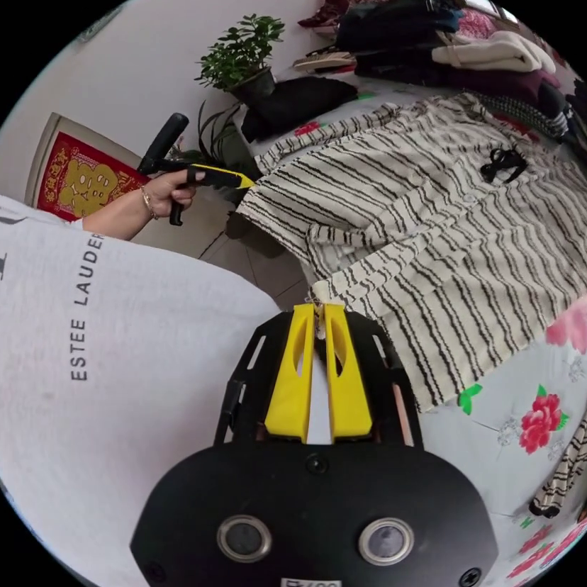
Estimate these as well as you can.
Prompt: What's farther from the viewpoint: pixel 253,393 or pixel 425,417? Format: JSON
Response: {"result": "pixel 425,417"}

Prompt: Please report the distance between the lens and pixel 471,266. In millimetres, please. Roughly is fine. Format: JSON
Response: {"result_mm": 167}

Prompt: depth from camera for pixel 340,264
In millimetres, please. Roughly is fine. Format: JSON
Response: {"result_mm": 253}

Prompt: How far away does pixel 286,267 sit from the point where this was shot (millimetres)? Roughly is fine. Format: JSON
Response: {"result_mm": 1318}

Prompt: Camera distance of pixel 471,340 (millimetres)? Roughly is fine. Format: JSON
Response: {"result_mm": 148}

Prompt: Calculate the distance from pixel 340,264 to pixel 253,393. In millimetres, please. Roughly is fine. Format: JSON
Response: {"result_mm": 215}

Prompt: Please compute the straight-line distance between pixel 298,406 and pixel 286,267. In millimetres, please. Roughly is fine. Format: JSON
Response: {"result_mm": 1274}

